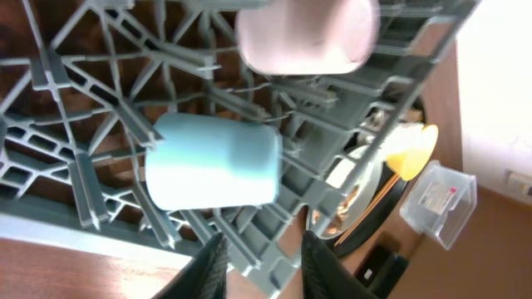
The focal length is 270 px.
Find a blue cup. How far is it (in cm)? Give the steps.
Location: (211, 162)
Opposite edges: (145, 162), (280, 162)
Apparent size = 280 - 145 = 135 px
Physical size ≈ 8.9 cm
Depth = focal length × physical size / apparent size = 270 × 8.9 / 135 = 17.8 cm
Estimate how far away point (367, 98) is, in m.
0.332
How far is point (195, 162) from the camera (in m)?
0.175
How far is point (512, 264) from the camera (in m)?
0.912
